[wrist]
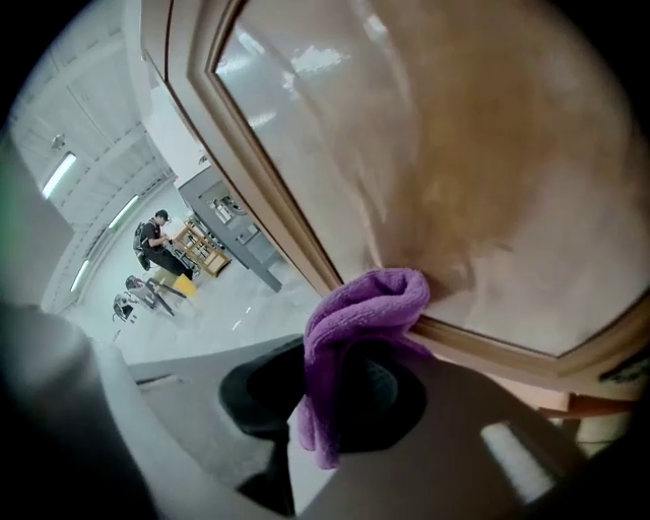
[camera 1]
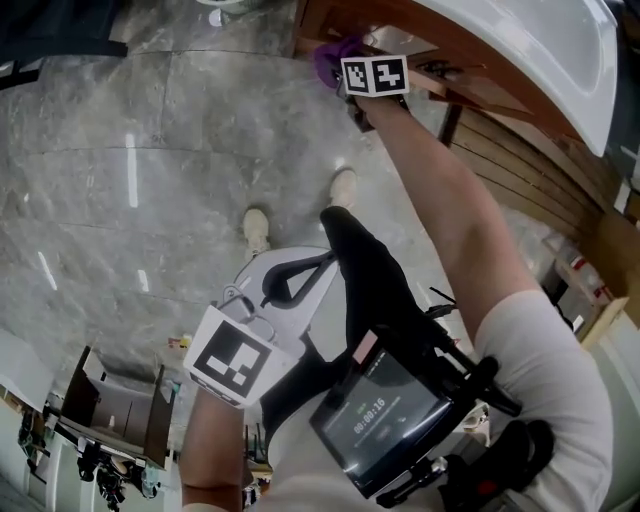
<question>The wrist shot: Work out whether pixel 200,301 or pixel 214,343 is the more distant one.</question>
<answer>pixel 200,301</answer>
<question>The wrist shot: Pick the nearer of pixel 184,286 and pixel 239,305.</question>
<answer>pixel 239,305</answer>
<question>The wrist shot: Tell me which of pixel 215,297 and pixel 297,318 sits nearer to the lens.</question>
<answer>pixel 297,318</answer>
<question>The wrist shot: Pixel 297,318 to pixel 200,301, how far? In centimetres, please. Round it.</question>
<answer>155 cm</answer>
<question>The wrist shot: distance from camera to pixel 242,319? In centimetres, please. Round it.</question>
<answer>93 cm</answer>
